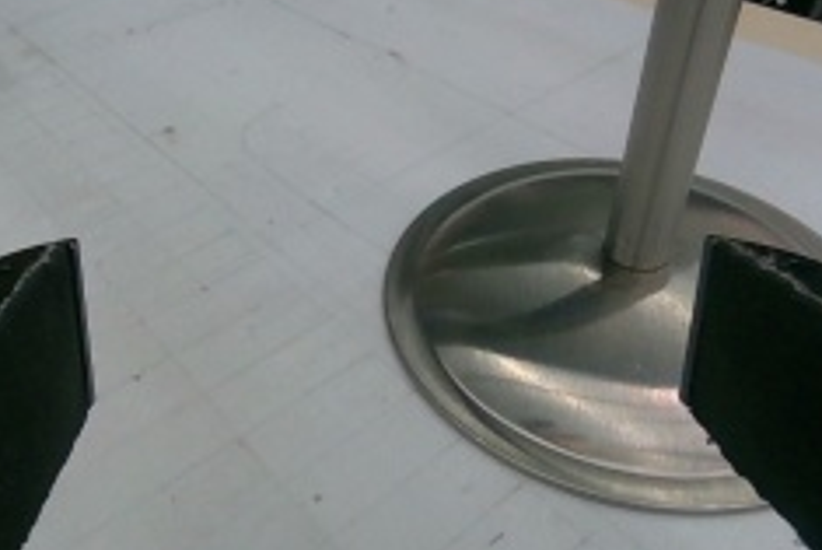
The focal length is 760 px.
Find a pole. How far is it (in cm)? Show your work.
Pixel: (687, 43)
Endpoints: (649, 36), (727, 56)
Apparent span = √((727 - 649)² + (56 - 36)²) = 81 px
True span ≈ 1.9 cm
Distance = focal length × true span / apparent span = 760 × 1.9 / 81 = 17.8 cm
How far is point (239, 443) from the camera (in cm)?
20.6
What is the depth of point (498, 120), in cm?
31.2
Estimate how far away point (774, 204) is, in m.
0.264
